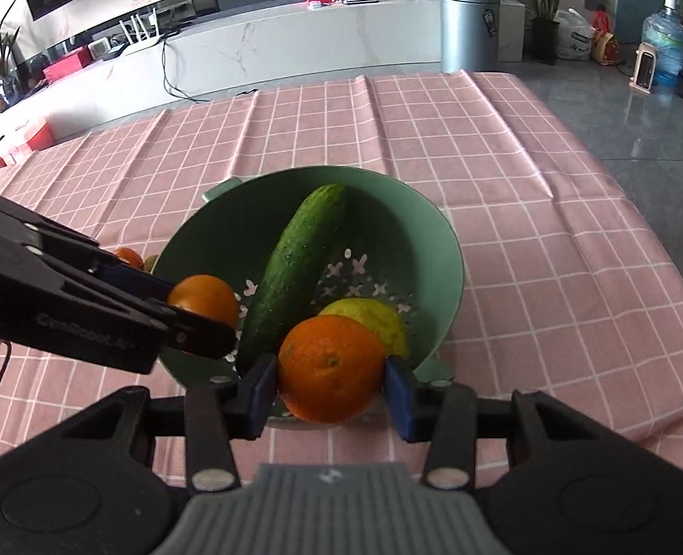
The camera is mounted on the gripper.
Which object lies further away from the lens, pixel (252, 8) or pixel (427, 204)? Pixel (252, 8)
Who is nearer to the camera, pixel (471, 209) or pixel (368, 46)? Pixel (471, 209)
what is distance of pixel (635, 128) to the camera 119.1 centimetres
